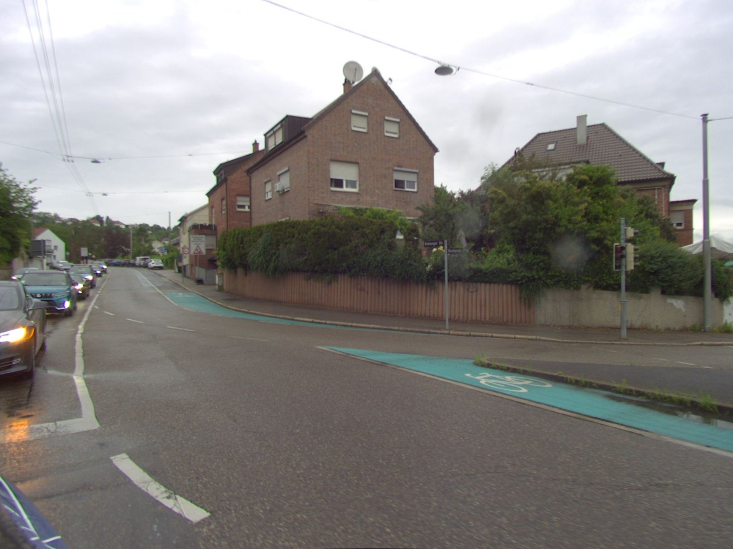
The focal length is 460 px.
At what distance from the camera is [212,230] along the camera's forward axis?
142 feet

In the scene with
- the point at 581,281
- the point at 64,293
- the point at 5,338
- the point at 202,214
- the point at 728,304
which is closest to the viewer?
the point at 5,338

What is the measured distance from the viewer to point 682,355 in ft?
37.6

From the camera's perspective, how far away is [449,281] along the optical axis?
61.5 ft

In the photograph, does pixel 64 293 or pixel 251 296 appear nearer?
pixel 64 293

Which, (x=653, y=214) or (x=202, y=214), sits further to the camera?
(x=202, y=214)

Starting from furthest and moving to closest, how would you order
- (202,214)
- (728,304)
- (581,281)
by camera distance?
(202,214) > (728,304) > (581,281)

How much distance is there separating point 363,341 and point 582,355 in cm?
558

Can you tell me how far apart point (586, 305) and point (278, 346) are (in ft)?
42.2

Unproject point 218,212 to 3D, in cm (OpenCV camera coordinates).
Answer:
(-1349, -545, 4199)

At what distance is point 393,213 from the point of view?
23.6 metres

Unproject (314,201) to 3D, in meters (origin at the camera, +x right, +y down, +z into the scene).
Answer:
(-2.77, -3.84, 24.65)

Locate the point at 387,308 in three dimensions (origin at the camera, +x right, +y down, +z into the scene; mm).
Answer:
(925, 1425, 19677)

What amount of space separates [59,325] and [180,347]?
7433 mm

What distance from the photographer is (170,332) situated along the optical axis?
13.4 m

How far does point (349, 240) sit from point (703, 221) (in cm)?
1485

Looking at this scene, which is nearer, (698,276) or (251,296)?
(698,276)

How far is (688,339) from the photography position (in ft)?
51.3

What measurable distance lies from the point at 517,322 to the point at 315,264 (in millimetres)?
9117

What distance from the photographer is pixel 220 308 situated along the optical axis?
23.2 metres

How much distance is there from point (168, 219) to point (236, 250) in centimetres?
6106

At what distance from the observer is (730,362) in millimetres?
10005

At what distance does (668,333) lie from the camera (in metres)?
17.5
